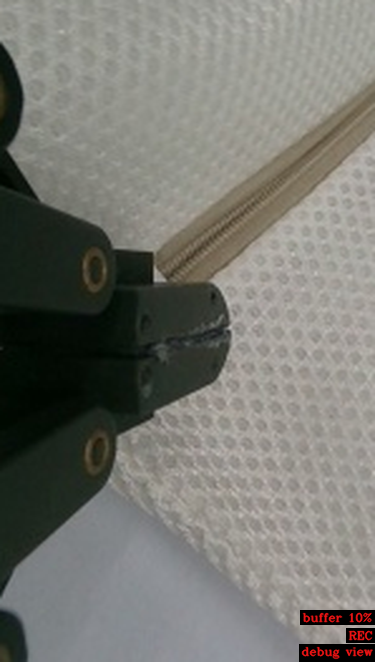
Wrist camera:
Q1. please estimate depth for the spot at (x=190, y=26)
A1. Approximately 10 cm.

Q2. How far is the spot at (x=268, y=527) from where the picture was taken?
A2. About 10 cm from the camera.

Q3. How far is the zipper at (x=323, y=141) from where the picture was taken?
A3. About 14 cm from the camera.

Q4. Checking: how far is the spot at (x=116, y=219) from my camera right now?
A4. Depth: 10 cm.

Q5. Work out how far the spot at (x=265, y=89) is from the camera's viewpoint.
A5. Close to 12 cm.

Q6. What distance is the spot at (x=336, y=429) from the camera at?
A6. About 11 cm from the camera.

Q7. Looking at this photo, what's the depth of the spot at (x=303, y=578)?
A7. Approximately 10 cm.

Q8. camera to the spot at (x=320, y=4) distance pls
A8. The depth is 12 cm.

